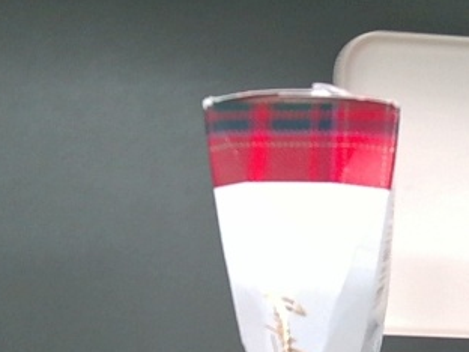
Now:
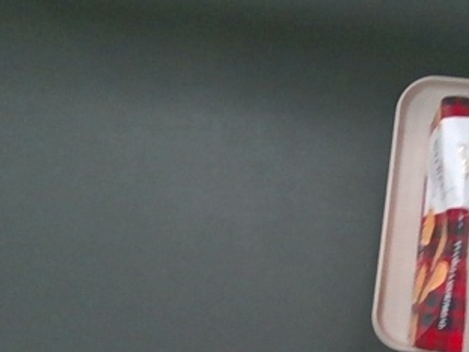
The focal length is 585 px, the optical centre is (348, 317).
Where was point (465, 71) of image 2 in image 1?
[410, 23]
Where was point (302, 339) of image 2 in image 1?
hidden
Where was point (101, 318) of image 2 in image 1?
[24, 323]
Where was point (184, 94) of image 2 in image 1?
[91, 60]
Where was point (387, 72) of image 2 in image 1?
[324, 28]
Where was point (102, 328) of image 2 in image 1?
[27, 334]
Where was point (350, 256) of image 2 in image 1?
hidden
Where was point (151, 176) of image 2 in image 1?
[62, 159]
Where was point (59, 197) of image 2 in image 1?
out of view
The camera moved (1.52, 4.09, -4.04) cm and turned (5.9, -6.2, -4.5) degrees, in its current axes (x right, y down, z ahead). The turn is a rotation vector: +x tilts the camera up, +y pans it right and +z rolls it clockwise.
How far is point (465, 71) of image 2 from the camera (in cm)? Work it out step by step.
In image 1: (410, 23)
Lens distortion: small
Without the rotation = (410, 23) rotated by (-5.9, 6.2, 4.5) degrees = (491, 98)
Shift in y = 98 − 71 = 27 px
Pixels from centre = 98 − 317 = -219 px
Depth = (focal length × move down − pixels from centre × move ahead) / shift = (585 × 4.09 − (-219) × (-4.04)) / 27 = (2392.65 − 884.76) / 27 = 1507.89 / 27 = 55.8 cm
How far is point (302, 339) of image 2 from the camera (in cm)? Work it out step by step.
In image 1: hidden, so can't triangulate
Depth ≈ 59.5 cm
